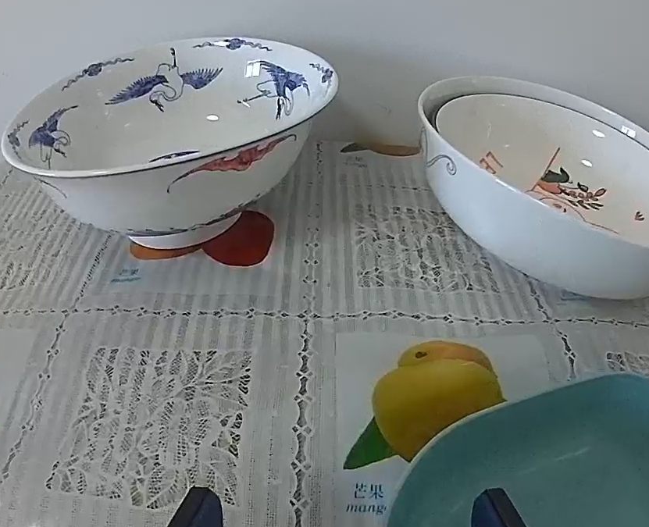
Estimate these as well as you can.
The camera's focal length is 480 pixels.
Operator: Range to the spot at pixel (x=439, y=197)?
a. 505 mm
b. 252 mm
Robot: b. 252 mm
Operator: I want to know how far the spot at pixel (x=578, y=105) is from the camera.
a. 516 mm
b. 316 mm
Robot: b. 316 mm
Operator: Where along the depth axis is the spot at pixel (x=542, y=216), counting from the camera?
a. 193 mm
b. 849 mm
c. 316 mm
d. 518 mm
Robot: a. 193 mm
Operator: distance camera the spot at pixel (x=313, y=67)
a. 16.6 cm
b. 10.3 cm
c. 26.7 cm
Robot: c. 26.7 cm
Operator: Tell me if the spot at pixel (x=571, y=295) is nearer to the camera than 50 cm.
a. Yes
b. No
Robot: a. Yes
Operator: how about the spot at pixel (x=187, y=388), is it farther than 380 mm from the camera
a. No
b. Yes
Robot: a. No
